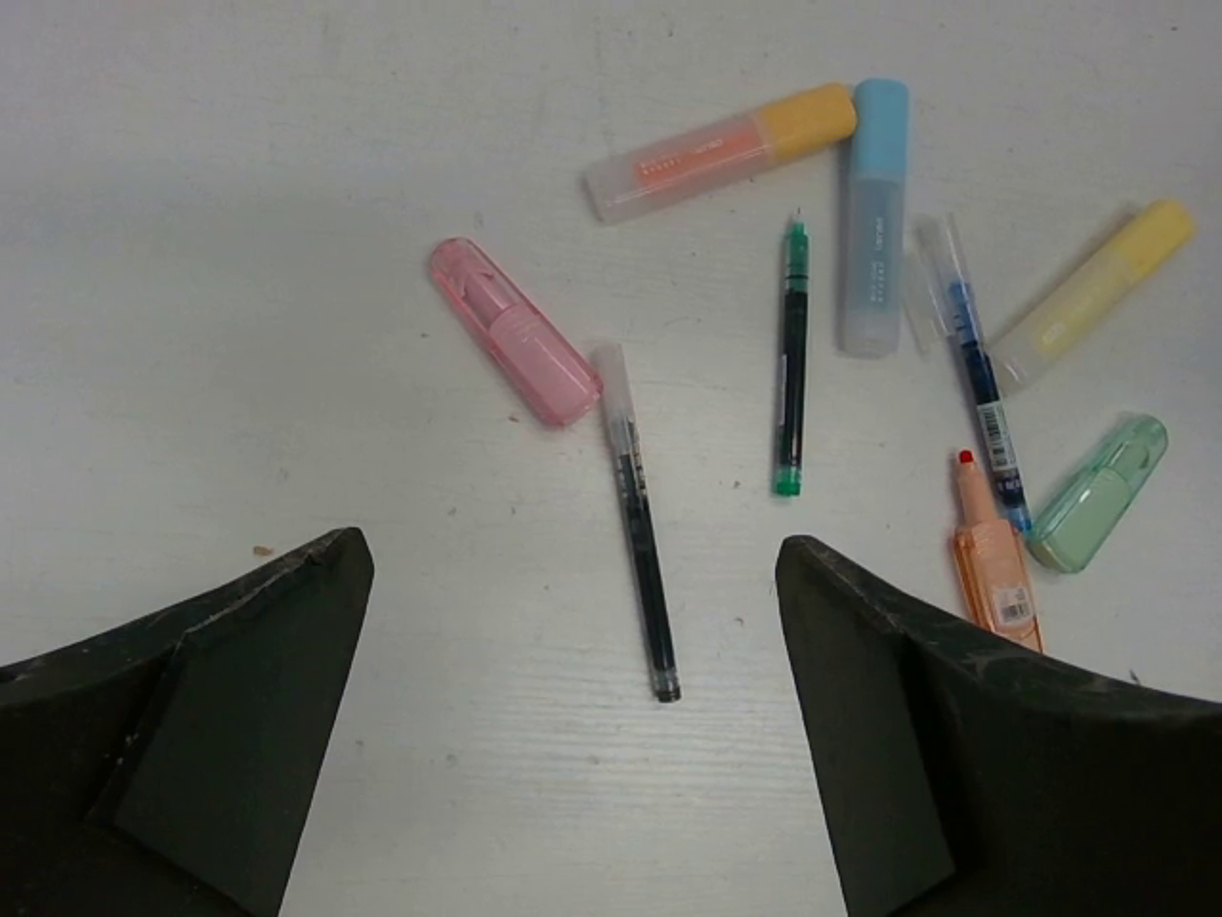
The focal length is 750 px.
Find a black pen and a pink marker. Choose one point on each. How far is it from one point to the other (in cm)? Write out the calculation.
Black pen: at (608, 358), depth: about 30.2 cm
Pink marker: at (554, 377), depth: about 28.6 cm
Difference in the image plane: about 2.3 cm
Depth difference = 30.2 - 28.6 = 1.6 cm
Total distance = sqrt(difference in the image plane^2 + depth difference^2) = sqrt(2.3^2 + 1.6^2) = 2.8 cm
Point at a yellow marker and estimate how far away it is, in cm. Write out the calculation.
Position in the image: (1148, 239)
Opposite edges: (1072, 275), (1106, 313)
Size in pixels = sqrt((1106 - 1072)^2 + (313 - 275)^2) = 51 px
Physical size: about 2.3 cm
Depth = focal length * physical size / size in pixels = 750 * 2.3 / 51 = 33.8 cm
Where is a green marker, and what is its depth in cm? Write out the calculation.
Position in the image: (787, 482)
Opposite edges: (787, 495), (798, 211)
Size in pixels = sqrt((798 - 787)^2 + (495 - 211)^2) = 284 px
Physical size: about 12.4 cm
Depth = focal length * physical size / size in pixels = 750 * 12.4 / 284 = 32.7 cm
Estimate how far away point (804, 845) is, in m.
0.301
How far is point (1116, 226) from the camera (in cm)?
35.0
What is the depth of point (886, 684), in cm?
9.2
